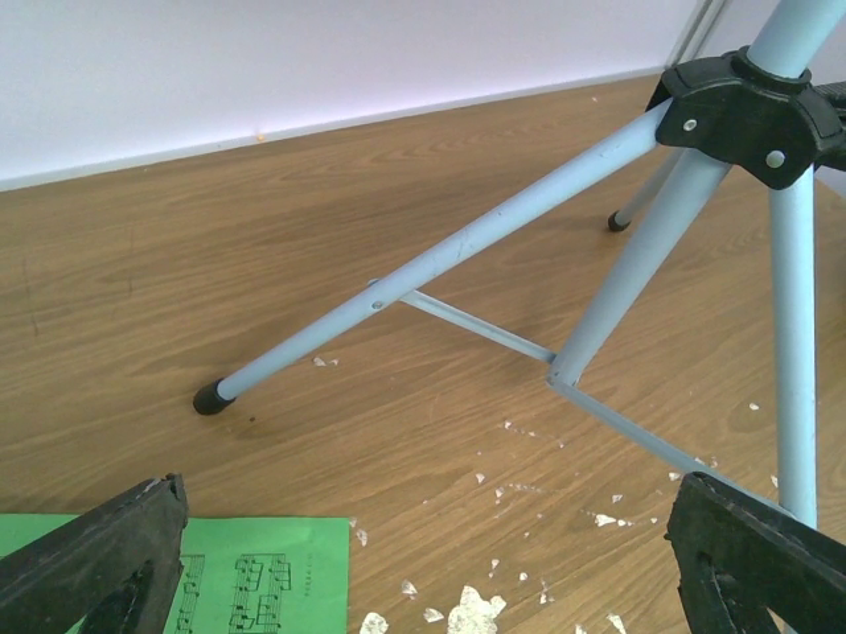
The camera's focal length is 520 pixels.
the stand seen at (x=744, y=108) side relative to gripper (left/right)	right
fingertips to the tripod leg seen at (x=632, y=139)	0.170 m
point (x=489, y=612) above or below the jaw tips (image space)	below
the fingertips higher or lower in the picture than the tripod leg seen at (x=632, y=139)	lower
